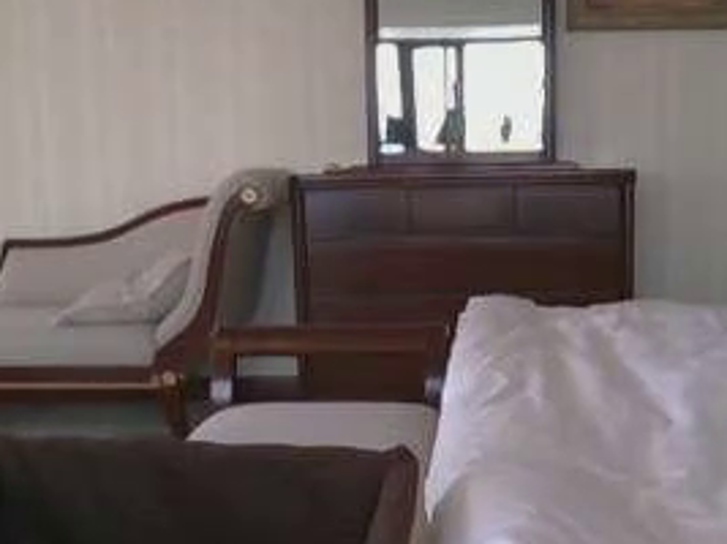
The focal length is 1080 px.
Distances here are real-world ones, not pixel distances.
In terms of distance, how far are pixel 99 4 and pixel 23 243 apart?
3.040 feet

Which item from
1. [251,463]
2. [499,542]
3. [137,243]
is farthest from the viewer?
[137,243]

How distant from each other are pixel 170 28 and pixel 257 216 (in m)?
0.915

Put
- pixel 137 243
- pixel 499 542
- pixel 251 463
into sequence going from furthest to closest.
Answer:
pixel 137 243 > pixel 251 463 > pixel 499 542

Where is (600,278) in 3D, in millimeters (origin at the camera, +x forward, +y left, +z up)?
(3550, -792, -25)

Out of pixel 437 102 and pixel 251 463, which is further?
pixel 437 102

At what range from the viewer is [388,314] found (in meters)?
3.616

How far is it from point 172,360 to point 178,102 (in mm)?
1135

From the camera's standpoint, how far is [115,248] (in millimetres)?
3925

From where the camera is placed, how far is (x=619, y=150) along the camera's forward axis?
397.2 centimetres

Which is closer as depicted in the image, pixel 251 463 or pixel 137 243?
pixel 251 463

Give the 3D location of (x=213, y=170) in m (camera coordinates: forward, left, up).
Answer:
(4.089, 0.553, 0.376)

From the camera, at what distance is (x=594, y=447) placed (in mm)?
1062

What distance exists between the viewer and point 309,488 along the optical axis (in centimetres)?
94.2

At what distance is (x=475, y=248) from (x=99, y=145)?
1513mm

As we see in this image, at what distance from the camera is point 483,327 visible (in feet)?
5.855

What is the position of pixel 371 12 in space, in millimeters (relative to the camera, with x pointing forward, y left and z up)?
(3931, -36, 929)

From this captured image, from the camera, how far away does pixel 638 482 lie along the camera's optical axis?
978mm

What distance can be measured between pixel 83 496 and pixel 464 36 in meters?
3.217

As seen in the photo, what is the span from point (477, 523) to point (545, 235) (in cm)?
282.9

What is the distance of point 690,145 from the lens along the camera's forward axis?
12.956 feet

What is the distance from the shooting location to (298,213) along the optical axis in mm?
3608

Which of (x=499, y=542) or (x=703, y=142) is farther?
(x=703, y=142)
